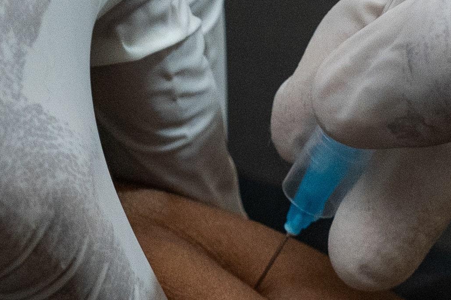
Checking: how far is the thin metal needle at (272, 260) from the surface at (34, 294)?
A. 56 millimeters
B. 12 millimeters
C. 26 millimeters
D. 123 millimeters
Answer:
A. 56 millimeters
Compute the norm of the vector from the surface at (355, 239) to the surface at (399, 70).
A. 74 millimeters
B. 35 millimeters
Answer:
B. 35 millimeters
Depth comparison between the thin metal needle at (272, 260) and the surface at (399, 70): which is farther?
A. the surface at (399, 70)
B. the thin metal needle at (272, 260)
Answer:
B. the thin metal needle at (272, 260)
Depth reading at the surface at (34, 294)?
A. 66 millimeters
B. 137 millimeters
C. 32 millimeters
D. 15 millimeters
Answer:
B. 137 millimeters
